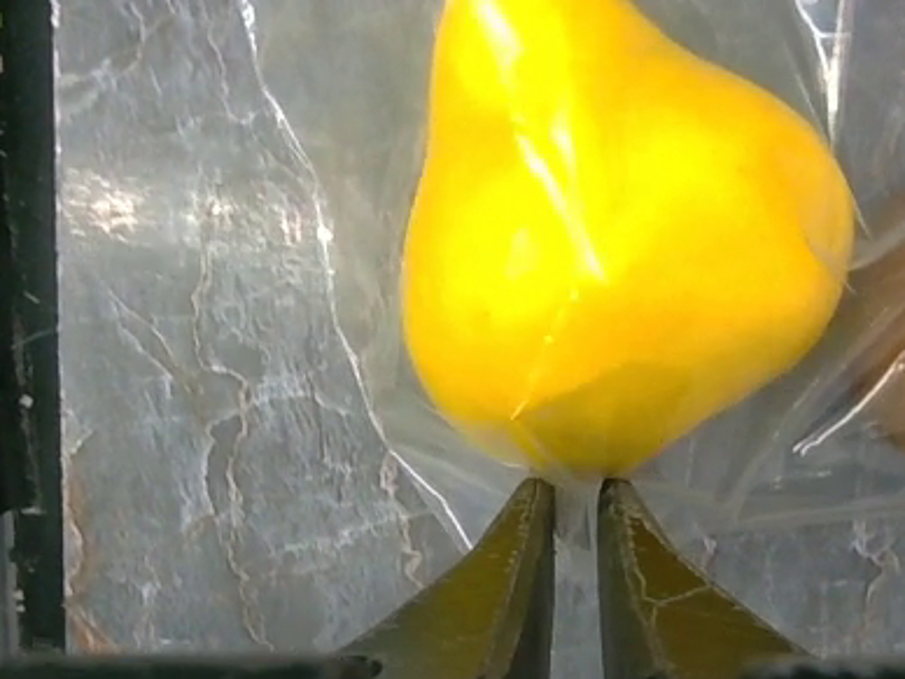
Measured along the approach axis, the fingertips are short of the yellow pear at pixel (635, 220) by 13 millimeters.
